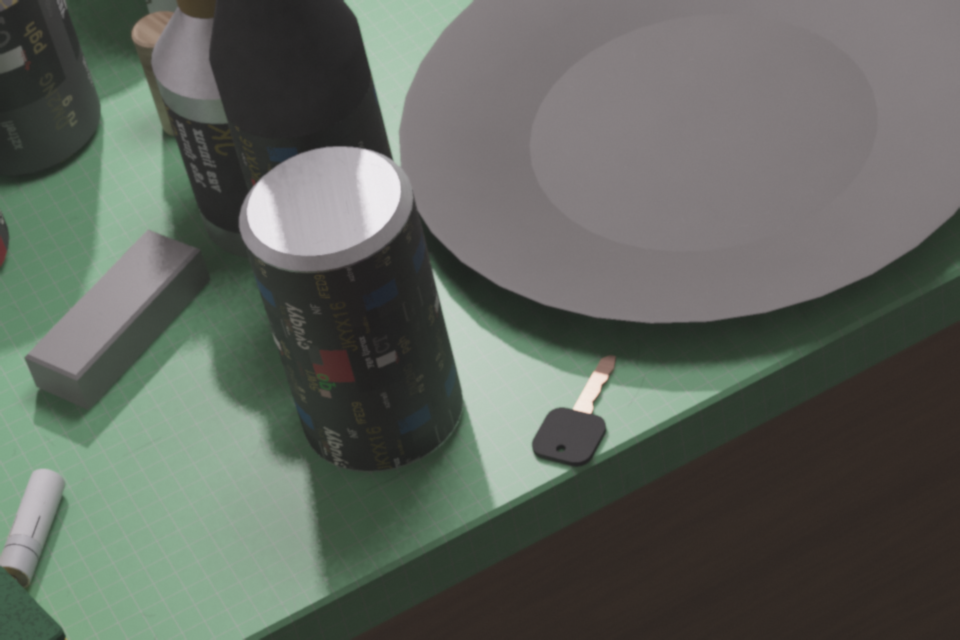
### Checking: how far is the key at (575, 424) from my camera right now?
Maybe 105.0 cm.

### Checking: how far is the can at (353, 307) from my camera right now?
Maybe 98.2 cm.

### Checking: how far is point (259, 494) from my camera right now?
Maybe 105.5 cm.

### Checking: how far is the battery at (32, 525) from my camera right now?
Maybe 104.5 cm.

